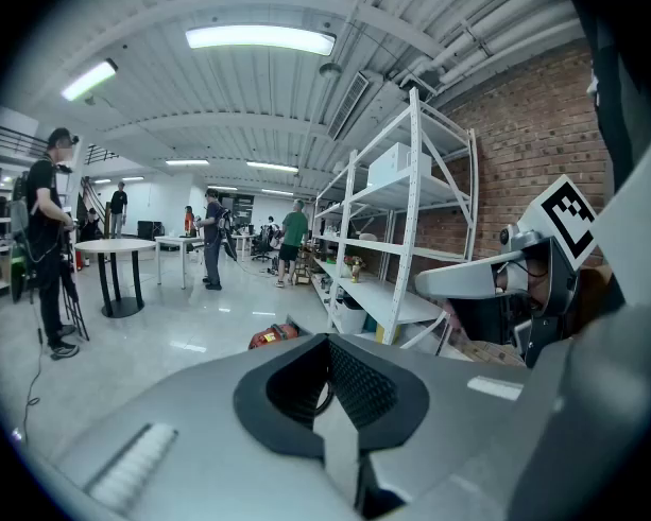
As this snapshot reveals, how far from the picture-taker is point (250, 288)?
2.588 meters

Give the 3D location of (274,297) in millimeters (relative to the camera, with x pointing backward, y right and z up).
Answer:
(-2396, -791, -580)

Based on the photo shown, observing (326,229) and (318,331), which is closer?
(318,331)

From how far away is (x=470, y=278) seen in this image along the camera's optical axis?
0.100 metres

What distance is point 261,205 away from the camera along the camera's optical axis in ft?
17.647

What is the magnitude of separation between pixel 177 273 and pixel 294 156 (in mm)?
3722

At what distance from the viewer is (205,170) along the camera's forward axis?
13.581ft

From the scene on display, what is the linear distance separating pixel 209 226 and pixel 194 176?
13.954 feet

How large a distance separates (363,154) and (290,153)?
2892mm

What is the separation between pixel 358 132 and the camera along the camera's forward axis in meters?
1.922

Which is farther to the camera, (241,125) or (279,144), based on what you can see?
(279,144)

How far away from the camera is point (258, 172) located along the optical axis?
15.180 feet

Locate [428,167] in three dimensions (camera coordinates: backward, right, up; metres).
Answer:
(-0.898, 0.712, 0.645)

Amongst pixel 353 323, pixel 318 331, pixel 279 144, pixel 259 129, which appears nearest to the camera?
pixel 353 323

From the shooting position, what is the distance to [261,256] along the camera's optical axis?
519.9 cm

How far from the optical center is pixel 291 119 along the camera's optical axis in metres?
2.052

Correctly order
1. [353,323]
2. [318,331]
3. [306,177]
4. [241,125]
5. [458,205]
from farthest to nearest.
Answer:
[306,177] > [241,125] > [318,331] > [353,323] > [458,205]

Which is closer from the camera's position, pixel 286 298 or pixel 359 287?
pixel 359 287

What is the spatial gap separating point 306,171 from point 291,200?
4.722ft

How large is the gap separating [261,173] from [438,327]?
5.820 metres

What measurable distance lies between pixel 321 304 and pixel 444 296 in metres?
2.383

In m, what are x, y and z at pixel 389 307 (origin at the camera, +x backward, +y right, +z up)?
(-1.060, 0.447, -0.330)

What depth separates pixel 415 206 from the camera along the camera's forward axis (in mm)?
698
